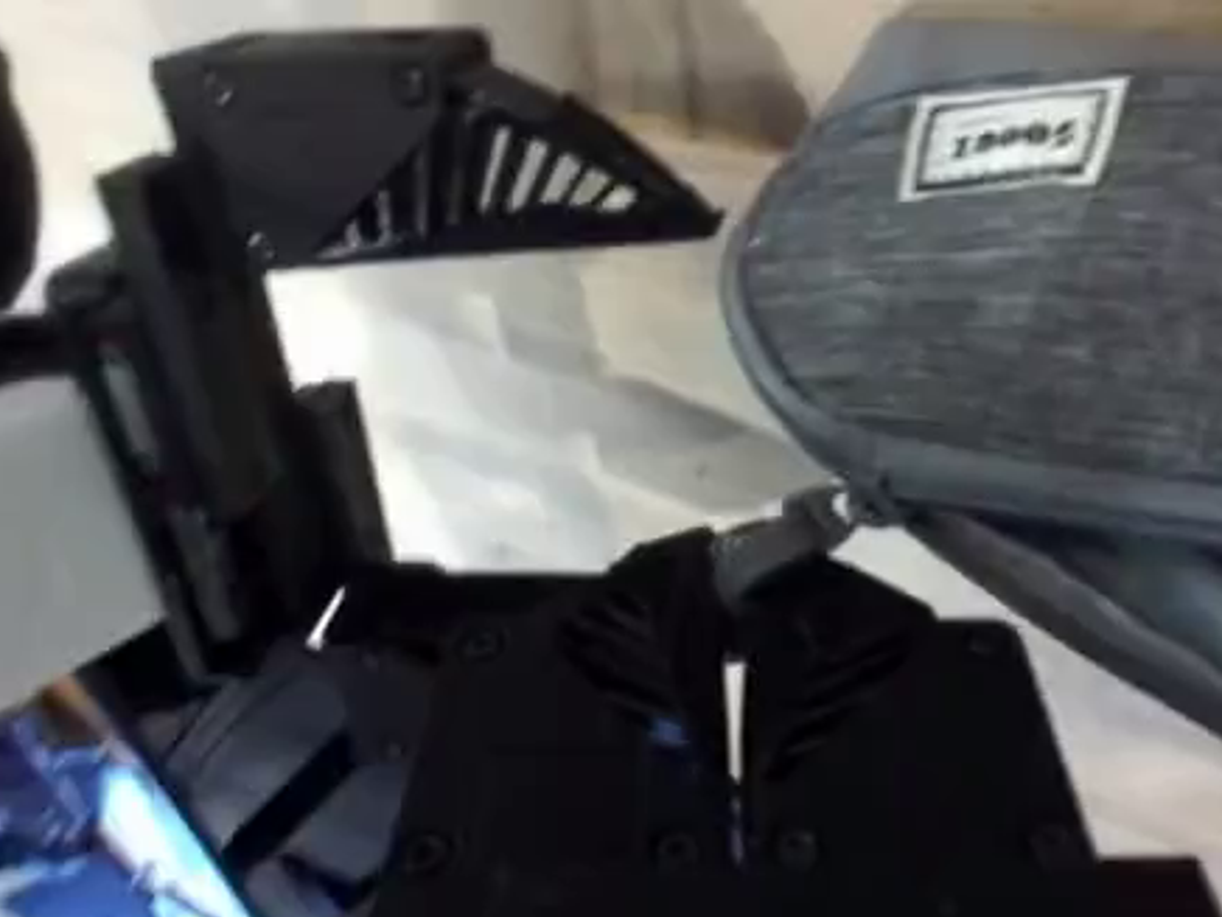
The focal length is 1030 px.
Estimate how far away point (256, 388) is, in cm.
21.4
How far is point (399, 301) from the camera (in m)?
0.364
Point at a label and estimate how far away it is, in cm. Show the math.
Position in the image: (1015, 138)
Endpoints: (908, 147), (1114, 130)
Apparent span = sqrt((1114 - 908)**2 + (147 - 130)**2) = 207 px
True span ~ 3.6 cm
Depth = focal length * true span / apparent span = 1030 * 3.6 / 207 = 17.9 cm
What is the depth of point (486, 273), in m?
0.332
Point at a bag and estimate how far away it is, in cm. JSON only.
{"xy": [1167, 295], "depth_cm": 14.6}
